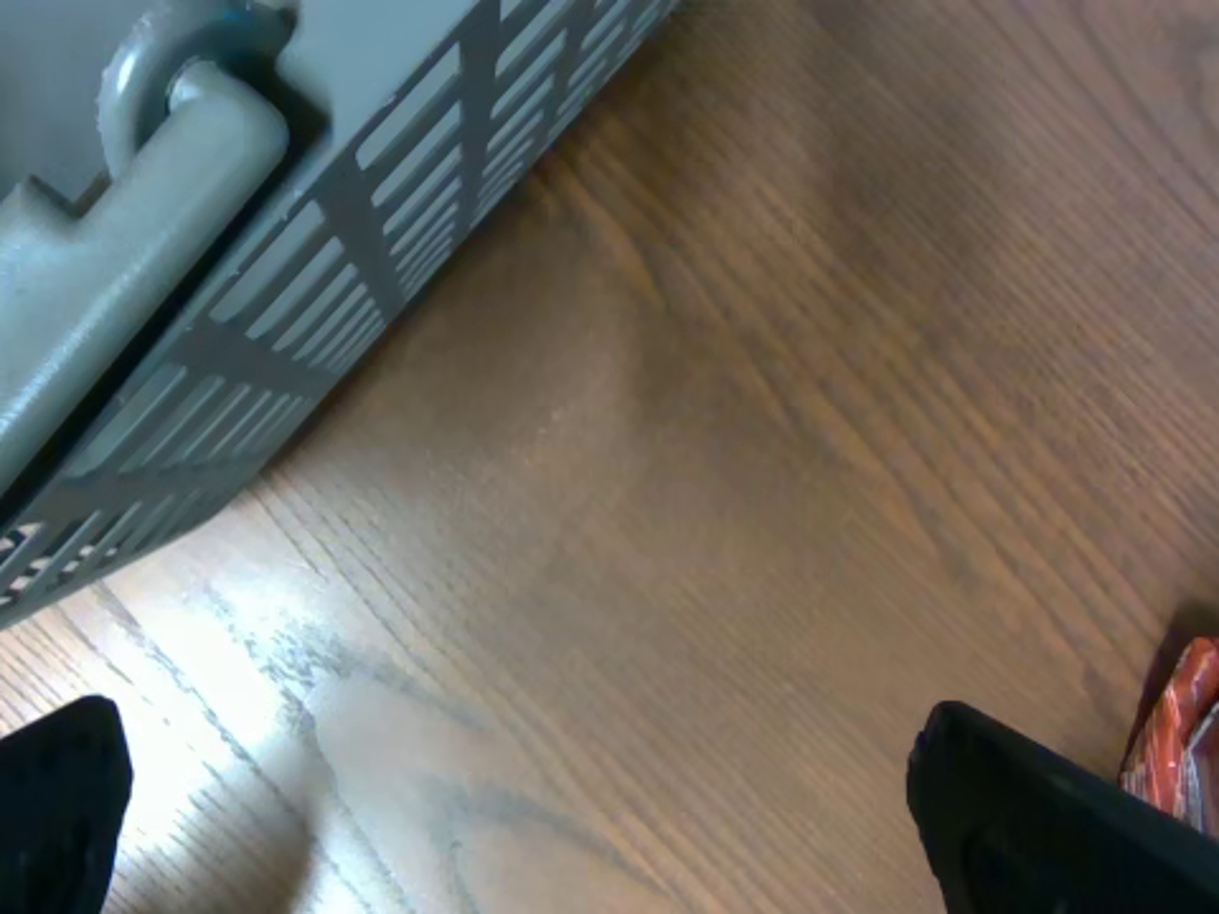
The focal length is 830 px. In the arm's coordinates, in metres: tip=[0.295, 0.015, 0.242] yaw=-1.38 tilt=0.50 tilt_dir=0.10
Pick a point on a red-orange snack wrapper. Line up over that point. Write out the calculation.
Red-orange snack wrapper: pixel (1187, 765)
Where the gripper would land: (479, 566)
Gap right in the image ≈ 0.283 m
Gap up in the image ≈ -0.075 m
Image right, in the arm's axes = (cos(yaw), sin(yaw)) = (cos(-1.38), sin(-1.38)) = (0.190, -0.982)
Image up, in the arm's axes = (-sin(yaw), cos(yaw)) = (0.982, 0.190)
Move = gap right × image right + gap up × image up = 0.283 × (0.190, -0.982) + (-0.075) × (0.982, 0.190) = (-0.020, -0.292) m
New position = tip + move = (0.295, 0.015) + (-0.020, -0.292) = (0.275, -0.277) m
Distance to move = √((-0.020)² + (-0.292)²) = 0.293 m
Lined up already (within 0.02 m)? 0.293 ≥ 0.02, so no
